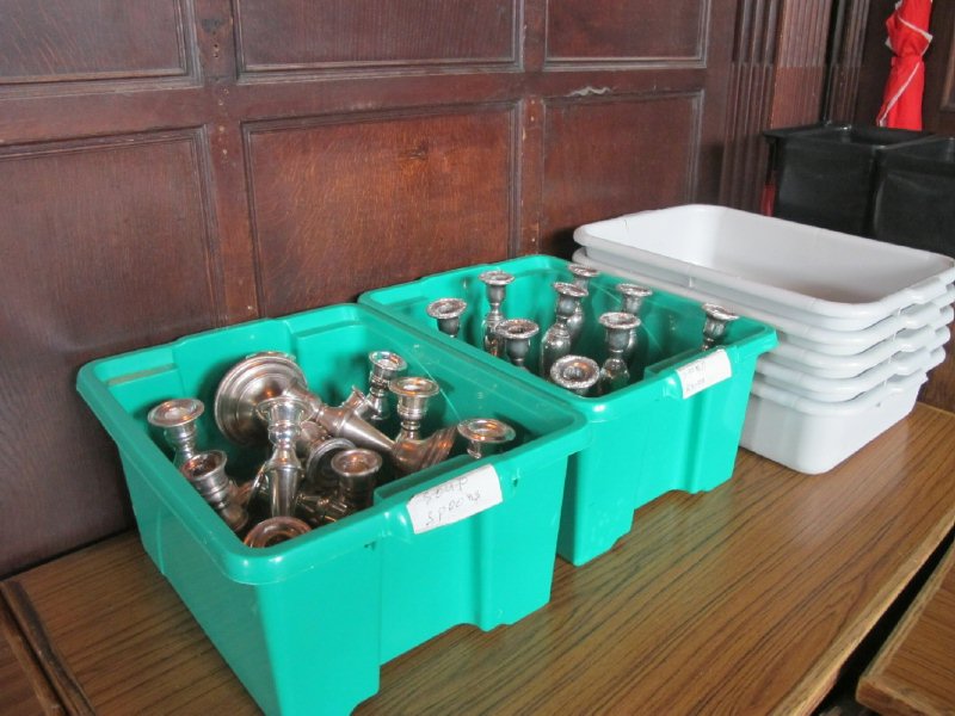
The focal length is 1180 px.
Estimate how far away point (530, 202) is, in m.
1.64
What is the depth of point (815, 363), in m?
1.35
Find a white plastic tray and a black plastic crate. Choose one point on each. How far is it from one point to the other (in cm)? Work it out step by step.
White plastic tray: at (821, 423), depth: about 139.1 cm
Black plastic crate: at (831, 173), depth: about 177.2 cm
Difference across the image: about 37.5 cm
Depth difference = 177.2 - 139.1 = 38.1 cm
Total distance = sqrt(difference across the image^2 + depth difference^2) = sqrt(37.5^2 + 38.1^2) = 53.5 cm
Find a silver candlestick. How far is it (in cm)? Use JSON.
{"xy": [332, 419], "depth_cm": 125.9}
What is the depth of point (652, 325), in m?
1.47
